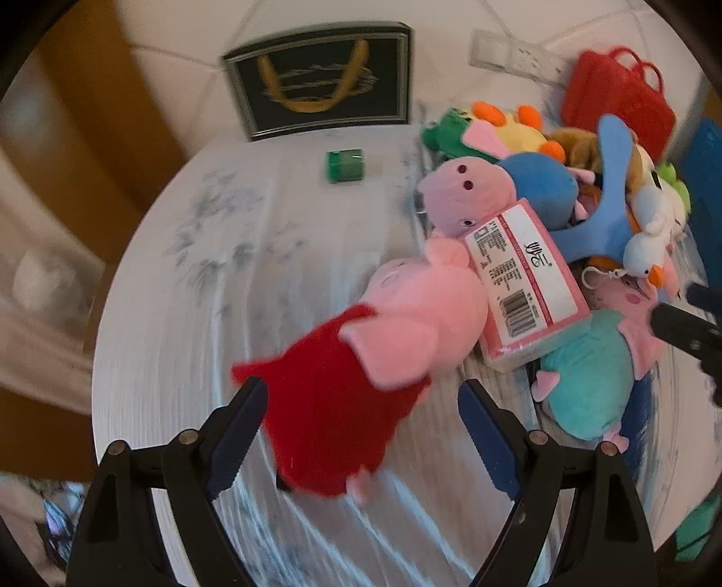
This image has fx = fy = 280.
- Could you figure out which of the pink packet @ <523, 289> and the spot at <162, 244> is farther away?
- the spot at <162, 244>
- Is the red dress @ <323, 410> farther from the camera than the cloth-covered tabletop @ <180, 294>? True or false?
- false
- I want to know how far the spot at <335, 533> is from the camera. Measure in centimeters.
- 16.8 centimetres
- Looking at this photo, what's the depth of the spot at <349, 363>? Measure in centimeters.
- 13.9 centimetres
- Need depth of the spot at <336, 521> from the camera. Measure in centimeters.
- 17.3 centimetres
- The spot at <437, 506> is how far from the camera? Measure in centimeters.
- 17.3 centimetres
